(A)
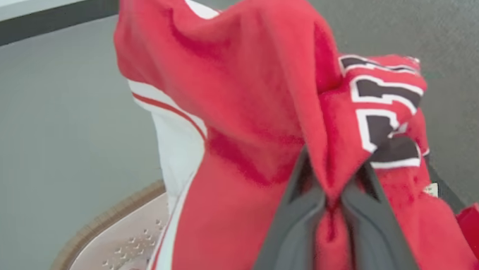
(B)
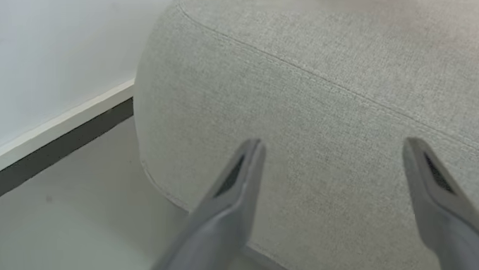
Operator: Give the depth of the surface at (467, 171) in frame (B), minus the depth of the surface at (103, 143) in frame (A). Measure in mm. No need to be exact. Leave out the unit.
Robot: -281
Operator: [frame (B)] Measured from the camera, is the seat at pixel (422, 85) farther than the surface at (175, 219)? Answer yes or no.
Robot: No.
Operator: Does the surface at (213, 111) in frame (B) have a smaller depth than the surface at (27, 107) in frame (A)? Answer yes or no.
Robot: Yes.
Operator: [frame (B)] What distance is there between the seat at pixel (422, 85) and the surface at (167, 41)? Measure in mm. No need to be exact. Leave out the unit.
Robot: 234
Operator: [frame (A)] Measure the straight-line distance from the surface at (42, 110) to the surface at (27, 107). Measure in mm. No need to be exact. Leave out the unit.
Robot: 19
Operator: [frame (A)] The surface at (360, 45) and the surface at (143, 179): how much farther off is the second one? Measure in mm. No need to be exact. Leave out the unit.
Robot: 76
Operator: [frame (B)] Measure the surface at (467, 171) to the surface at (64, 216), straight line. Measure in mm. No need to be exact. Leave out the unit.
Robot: 525
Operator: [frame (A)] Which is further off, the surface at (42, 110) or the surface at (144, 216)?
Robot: surface at (42, 110)
